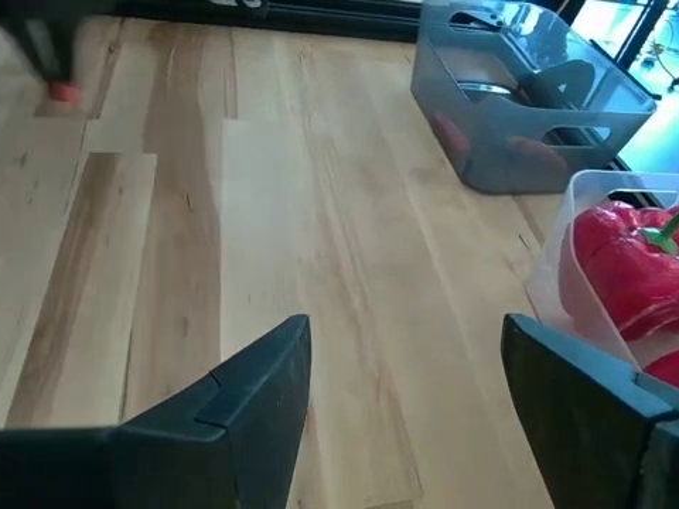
By my estimate, the spot at (x=600, y=253) is 220 millimeters from the camera.
The spot at (x=548, y=461) sits 82 millimeters from the camera.
The distance from the spot at (x=548, y=461) to the spot at (x=318, y=156) is 306 millimeters.
From the lens, the spot at (x=647, y=64) is about 3012 millimeters away.
In this image, the depth of the spot at (x=258, y=106) is roughly 394 millimeters.
Seen from the camera, the spot at (x=318, y=156) lies at a depth of 361 millimeters.
The spot at (x=3, y=68) sits 379 millimeters from the camera.
The camera is separated from the spot at (x=436, y=252) by 308 millimeters.
